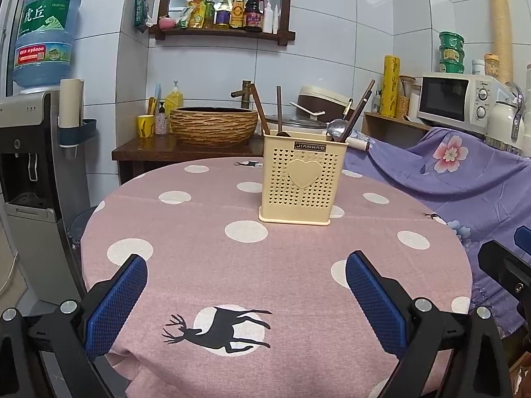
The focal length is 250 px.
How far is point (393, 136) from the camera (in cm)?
132.0
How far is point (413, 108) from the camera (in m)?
1.04
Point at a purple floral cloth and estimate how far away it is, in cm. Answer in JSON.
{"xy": [457, 172], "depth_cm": 63.8}
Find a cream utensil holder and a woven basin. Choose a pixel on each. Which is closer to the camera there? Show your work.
Cream utensil holder: at (302, 165), depth ≈ 39.8 cm
Woven basin: at (201, 125), depth ≈ 90.0 cm
Compare the depths: 39.8 < 90.0
Closer: cream utensil holder
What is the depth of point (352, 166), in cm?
91.3
